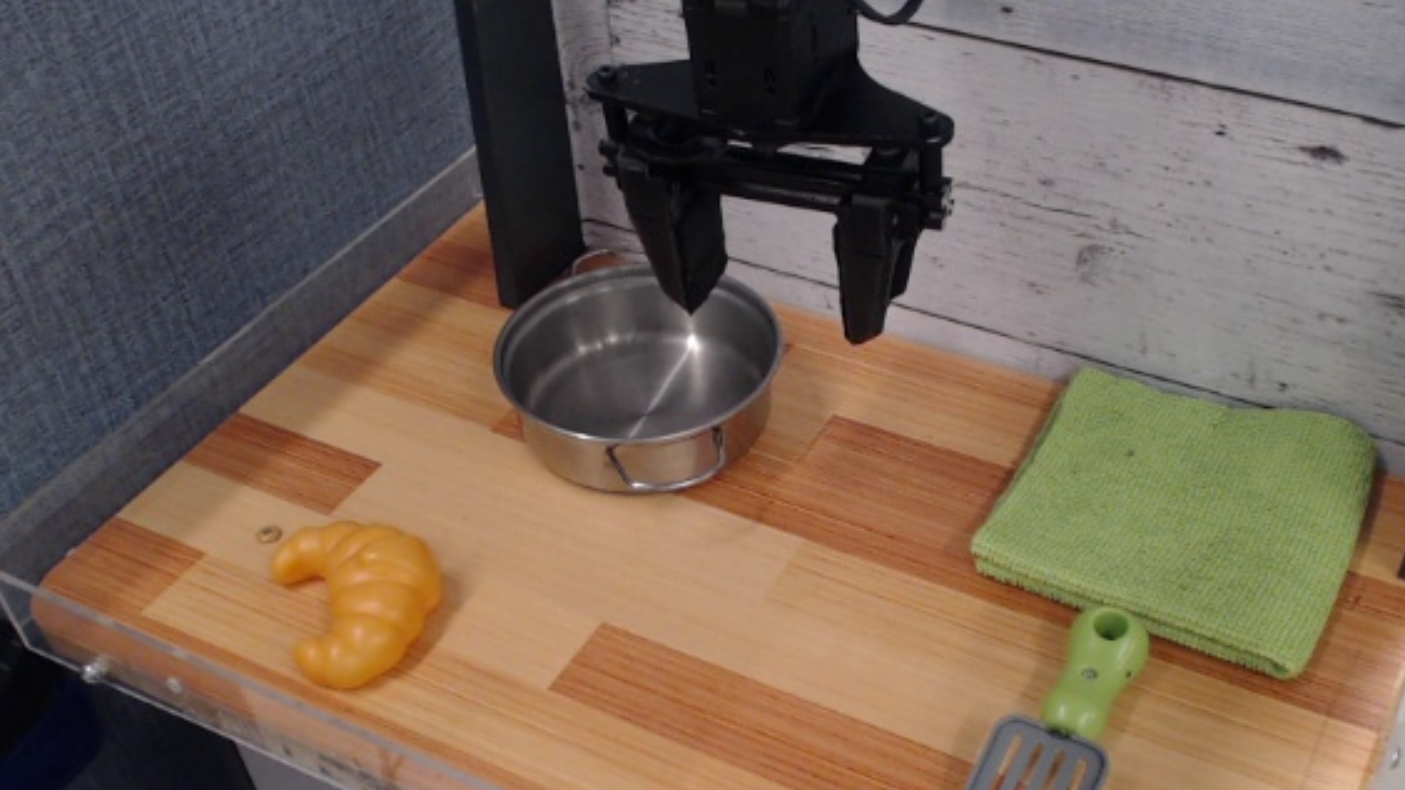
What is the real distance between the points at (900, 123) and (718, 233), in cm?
8.4
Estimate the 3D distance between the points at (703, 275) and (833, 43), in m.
0.082
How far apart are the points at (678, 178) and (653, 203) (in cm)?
1.0
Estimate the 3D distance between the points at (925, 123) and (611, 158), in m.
0.093
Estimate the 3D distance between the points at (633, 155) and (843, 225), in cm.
6.2
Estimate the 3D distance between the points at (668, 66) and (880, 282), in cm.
8.3
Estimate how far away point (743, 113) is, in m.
0.384
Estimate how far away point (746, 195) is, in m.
0.413
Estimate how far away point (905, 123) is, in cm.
38.2
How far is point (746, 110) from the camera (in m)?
0.383
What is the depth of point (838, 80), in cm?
39.7
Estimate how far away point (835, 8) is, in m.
0.387
